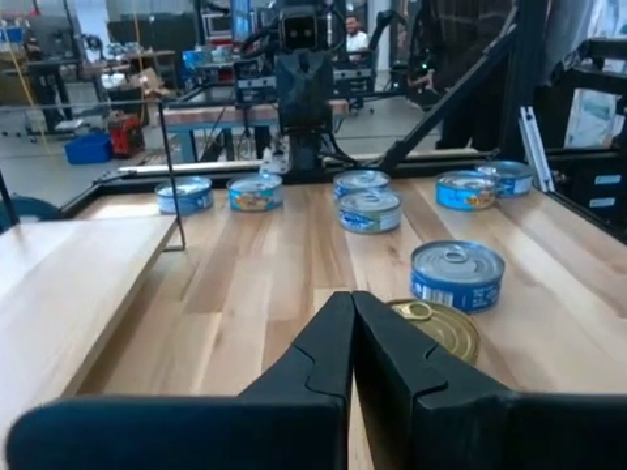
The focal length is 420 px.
In this image, the blue albacore tuna tin at column 457, row 266 sits on the gripper's right.
Projected onto the approach axis, the distance from the fingertips to the blue albacore tuna tin at column 457, row 266 comes to 26.5 cm.
